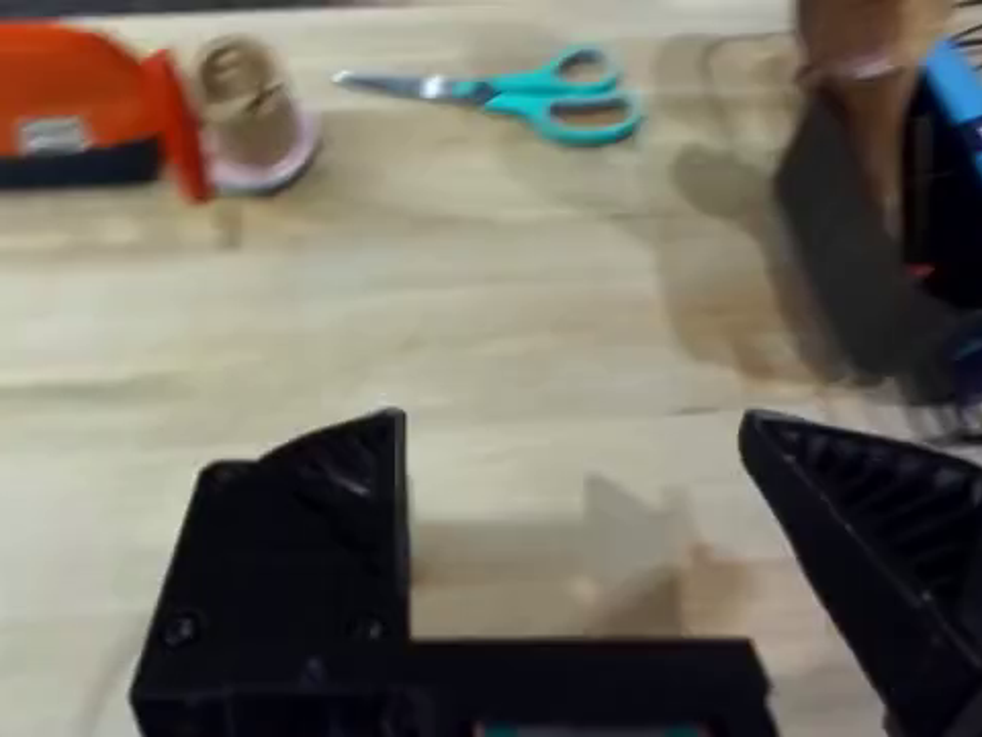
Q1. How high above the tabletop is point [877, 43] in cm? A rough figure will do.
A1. Its height is 18 centimeters.

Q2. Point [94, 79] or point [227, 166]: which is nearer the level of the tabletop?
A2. It's point [227, 166].

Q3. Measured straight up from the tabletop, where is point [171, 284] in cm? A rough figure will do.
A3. Its height is 0 centimeters.

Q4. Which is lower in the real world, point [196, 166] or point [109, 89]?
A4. Point [109, 89] is lower.

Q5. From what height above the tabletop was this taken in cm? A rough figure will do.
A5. It's 43 centimeters up.

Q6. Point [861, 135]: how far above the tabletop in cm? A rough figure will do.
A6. It's 13 centimeters up.

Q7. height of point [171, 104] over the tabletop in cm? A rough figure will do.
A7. Its height is 12 centimeters.

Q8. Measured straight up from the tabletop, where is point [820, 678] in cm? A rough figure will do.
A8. It's 0 centimeters up.

